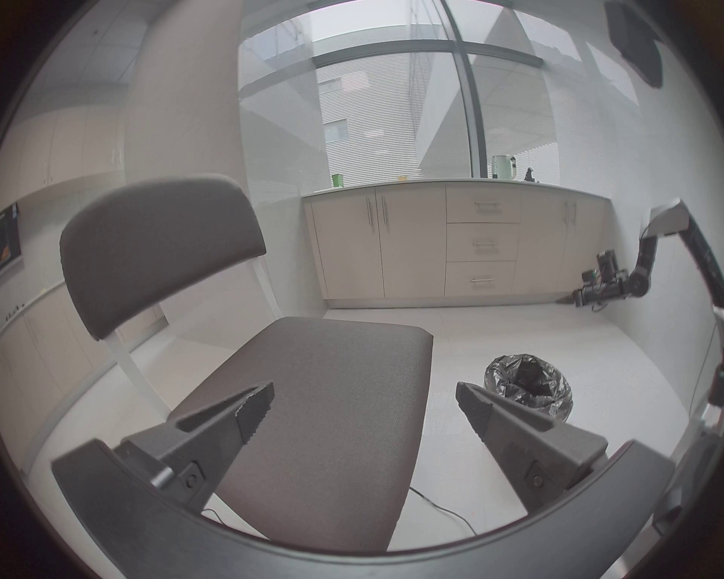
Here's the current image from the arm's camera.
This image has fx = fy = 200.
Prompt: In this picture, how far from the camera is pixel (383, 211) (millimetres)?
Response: 1012mm from the camera.

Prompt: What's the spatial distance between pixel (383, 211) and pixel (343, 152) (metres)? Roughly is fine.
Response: About 0.94m.

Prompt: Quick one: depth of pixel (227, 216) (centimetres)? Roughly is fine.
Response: 33cm.

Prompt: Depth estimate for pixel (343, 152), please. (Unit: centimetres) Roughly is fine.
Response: It's 148cm away.

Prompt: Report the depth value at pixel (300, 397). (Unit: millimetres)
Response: 240mm, roughly.

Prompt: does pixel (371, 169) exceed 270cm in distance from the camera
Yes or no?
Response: no

